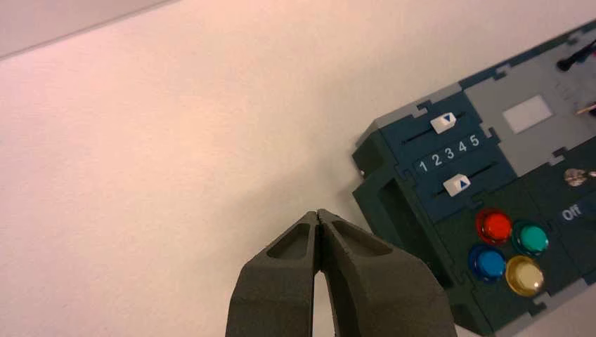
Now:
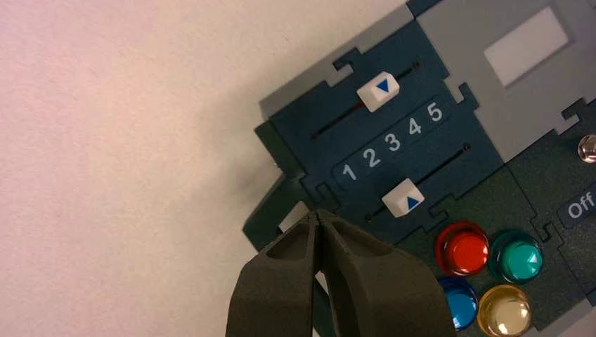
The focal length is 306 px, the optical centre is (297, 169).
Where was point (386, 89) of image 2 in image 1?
[448, 119]
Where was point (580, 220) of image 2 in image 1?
[572, 222]
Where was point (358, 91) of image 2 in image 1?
[431, 121]
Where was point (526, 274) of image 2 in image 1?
[537, 248]
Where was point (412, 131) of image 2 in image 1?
[461, 149]
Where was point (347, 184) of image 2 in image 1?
[421, 173]
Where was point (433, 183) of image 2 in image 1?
[474, 181]
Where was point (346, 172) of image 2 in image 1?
[421, 165]
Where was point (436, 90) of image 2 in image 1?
[475, 129]
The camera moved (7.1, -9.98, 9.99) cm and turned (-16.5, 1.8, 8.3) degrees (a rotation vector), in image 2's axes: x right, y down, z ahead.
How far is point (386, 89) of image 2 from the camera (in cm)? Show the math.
Match in image 1: (448, 119)
Lens distortion: small
Without the rotation = (448, 119) rotated by (16.5, -1.8, -8.3) degrees = (435, -1)
Shift in y = -1 - 89 = -90 px
Pixels from centre = -1 - 169 = -170 px
Depth = (focal length * move down - pixels from centre * move ahead) / shift = (306 * (-9.98) - (-170) * 9.99) / (-90) = (-3053.88 - (-1698.3)) / (-90) = -1355.58 / (-90) = 15.1 cm
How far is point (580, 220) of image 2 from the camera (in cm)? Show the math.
Match in image 1: (572, 222)
Lens distortion: small
Without the rotation = (572, 222) rotated by (16.5, -1.8, -8.3) degrees = (556, 94)
Shift in y = 94 - 220 = -126 px
Pixels from centre = 94 - 169 = -75 px
Depth = (focal length * move down - pixels from centre * move ahead) / shift = (306 * (-9.98) - (-75) * 9.99) / (-126) = (-3053.88 - (-749.25)) / (-126) = -2304.63 / (-126) = 18.3 cm
